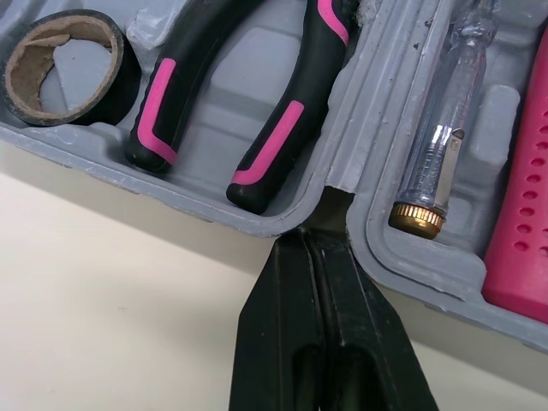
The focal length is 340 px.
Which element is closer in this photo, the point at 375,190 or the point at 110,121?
the point at 375,190

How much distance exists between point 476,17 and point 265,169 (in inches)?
3.20

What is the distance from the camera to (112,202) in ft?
0.338

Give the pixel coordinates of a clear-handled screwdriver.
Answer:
(445, 128)

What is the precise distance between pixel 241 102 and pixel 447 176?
0.062 m

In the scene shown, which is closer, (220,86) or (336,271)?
(336,271)

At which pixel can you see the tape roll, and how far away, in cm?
(73, 114), 9.9 cm

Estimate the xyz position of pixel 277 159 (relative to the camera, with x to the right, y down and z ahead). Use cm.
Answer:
(0.0, -1.2, 8.8)

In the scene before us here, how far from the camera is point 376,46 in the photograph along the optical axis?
94mm

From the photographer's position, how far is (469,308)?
0.076 m

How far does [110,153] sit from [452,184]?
0.318 ft

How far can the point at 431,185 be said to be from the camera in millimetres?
89

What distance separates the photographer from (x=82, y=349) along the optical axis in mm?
94

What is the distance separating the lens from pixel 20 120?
0.331ft

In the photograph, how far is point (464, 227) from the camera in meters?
0.094

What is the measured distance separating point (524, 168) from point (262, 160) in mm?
69

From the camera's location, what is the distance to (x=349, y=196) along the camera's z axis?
0.085 m

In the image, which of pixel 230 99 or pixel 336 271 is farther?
pixel 230 99

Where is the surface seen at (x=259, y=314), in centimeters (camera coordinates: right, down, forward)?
(-0.3, 2.0, 6.4)
